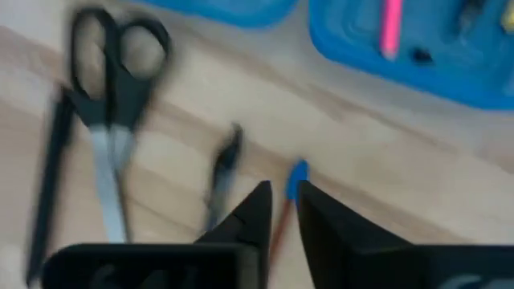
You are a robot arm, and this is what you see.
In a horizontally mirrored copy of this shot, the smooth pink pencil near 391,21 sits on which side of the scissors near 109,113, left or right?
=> Left.
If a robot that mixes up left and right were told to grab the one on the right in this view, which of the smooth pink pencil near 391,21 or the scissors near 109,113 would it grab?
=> The scissors.
